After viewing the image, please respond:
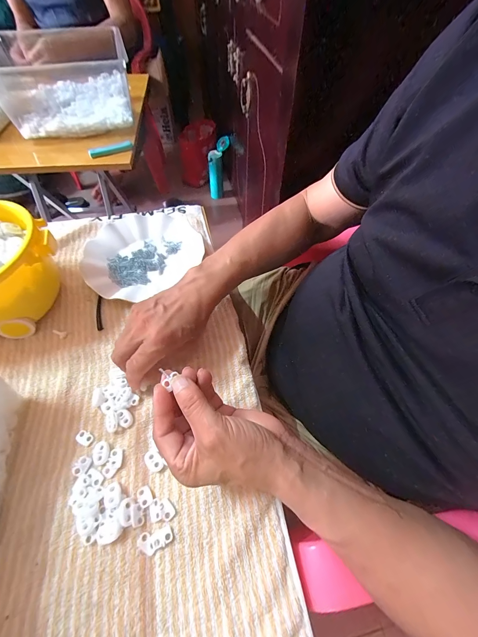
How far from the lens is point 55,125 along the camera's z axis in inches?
26.02

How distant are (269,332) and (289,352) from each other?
0.154ft

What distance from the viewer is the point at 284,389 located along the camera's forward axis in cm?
40.5

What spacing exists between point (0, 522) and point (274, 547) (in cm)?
25.9

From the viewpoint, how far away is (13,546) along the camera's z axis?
0.249 meters

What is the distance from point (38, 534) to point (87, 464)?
64 mm

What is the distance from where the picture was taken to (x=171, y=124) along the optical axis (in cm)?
181.8

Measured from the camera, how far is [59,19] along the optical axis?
3.544ft

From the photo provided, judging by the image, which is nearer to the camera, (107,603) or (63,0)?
(107,603)

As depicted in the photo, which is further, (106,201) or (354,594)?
(106,201)

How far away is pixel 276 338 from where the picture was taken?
1.463ft

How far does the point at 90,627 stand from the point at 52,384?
9.05 inches

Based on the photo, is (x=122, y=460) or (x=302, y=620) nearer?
(x=302, y=620)

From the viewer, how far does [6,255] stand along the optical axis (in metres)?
0.344

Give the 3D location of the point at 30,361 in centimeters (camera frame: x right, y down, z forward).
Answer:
(-26.5, 5.4, 34.5)

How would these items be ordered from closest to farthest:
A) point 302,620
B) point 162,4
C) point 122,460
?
point 302,620 → point 122,460 → point 162,4

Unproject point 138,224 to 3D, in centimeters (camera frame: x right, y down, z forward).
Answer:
(-17.5, -16.3, 47.2)

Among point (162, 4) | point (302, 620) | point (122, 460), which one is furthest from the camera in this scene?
point (162, 4)

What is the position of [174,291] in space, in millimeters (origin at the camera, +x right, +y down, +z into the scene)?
(-78, -33, 326)

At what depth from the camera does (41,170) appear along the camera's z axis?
0.614 meters

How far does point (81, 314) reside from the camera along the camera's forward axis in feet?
1.268

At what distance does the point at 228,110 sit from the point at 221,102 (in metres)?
0.048
